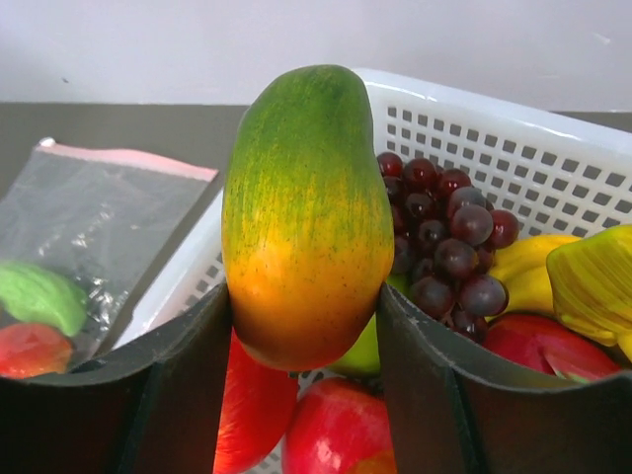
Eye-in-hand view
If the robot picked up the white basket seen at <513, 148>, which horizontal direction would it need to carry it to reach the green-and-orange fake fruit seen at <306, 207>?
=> left
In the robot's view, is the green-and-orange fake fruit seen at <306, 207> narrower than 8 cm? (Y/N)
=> Y
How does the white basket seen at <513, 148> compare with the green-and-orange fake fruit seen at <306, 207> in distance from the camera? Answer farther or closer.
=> farther
